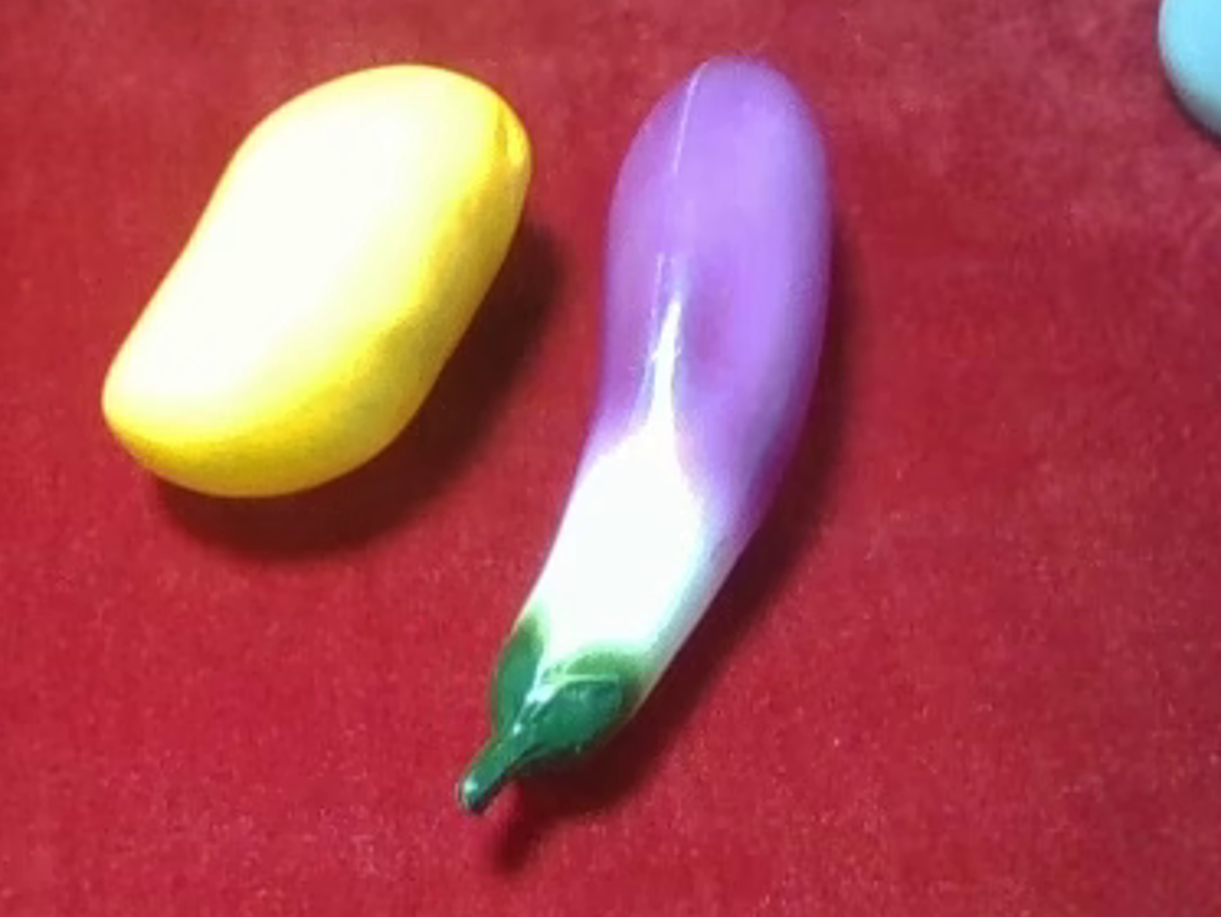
| approx. length of the yellow mango (centimeters) | 11.1 |
| the eggplant camera distance (centimeters) | 42.8 |
| width of the yellow mango in scene (centimeters) | 6.1 |
| the eggplant breadth (centimeters) | 4.0 |
